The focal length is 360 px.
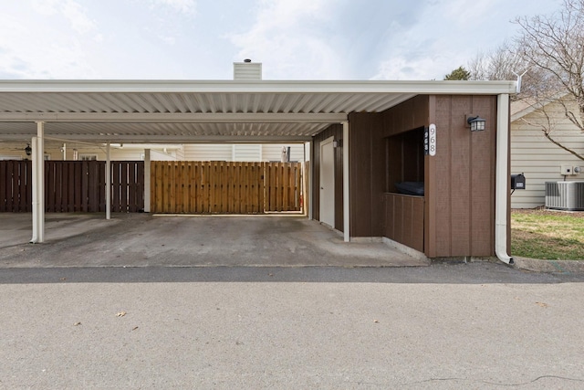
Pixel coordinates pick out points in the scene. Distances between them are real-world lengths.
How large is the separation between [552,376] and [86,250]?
21.8ft

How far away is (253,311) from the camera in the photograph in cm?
357

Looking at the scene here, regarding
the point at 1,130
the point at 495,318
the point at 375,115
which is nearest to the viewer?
the point at 495,318

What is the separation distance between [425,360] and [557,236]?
646 centimetres

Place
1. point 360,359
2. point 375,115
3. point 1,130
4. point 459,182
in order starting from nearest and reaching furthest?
point 360,359, point 459,182, point 375,115, point 1,130

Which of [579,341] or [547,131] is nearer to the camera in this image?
[579,341]

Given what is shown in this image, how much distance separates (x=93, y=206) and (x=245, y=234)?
7.44 metres

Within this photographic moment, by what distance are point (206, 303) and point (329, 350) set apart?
1.55 metres

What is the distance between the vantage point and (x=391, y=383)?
2.35m

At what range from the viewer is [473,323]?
3.31m

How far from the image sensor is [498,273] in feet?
16.4

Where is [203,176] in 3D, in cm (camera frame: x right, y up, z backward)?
(-311, 64, -1280)

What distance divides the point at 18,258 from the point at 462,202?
6.97 meters

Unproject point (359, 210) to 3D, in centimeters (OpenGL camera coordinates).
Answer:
(132, -30, -712)

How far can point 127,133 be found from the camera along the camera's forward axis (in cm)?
1038

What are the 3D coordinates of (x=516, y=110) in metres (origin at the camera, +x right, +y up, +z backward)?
(7.89, 2.96, -12.77)

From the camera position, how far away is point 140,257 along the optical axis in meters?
5.88

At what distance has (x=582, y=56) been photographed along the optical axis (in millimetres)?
11164

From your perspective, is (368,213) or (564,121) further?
(564,121)

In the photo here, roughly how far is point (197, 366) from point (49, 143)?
13.5 meters

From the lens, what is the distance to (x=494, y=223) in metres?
5.49

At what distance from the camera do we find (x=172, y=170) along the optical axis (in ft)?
41.8

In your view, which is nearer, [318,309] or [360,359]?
[360,359]
